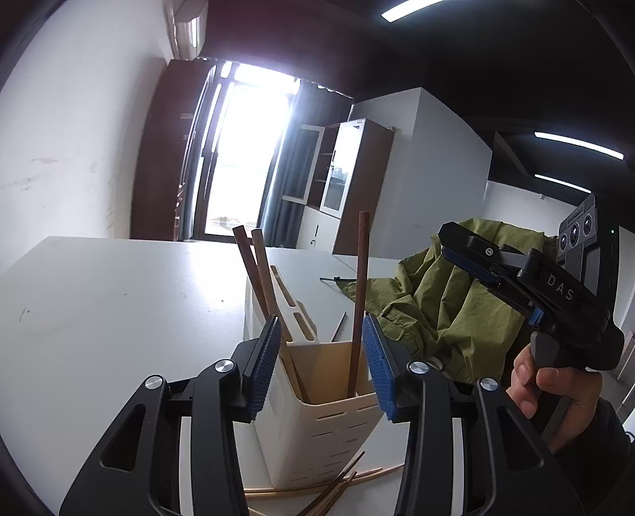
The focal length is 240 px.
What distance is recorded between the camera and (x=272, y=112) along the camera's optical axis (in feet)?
8.872

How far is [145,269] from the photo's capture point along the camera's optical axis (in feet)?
1.596

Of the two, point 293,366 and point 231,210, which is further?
point 231,210

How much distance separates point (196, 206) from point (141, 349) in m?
2.894

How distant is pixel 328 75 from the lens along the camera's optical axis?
2.418 m

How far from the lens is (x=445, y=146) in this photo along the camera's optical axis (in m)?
2.162

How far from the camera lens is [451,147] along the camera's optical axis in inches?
86.40

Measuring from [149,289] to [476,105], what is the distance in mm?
3047

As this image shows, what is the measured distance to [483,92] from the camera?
1706 mm

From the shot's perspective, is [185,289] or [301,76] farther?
[301,76]

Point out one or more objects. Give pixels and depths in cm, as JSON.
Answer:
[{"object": "table", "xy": [119, 302], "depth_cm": 34.5}, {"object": "cream organizer", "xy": [326, 421], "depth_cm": 12.4}]

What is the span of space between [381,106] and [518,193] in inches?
127.30

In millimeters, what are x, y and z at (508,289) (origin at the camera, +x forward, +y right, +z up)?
(173, 170, -25)

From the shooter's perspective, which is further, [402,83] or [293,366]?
[402,83]

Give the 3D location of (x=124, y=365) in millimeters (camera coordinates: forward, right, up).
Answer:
(233, -273, -143)

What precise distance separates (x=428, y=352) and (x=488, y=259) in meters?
0.362

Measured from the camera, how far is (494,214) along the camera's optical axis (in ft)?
12.664

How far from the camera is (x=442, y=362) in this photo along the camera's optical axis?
1.402ft
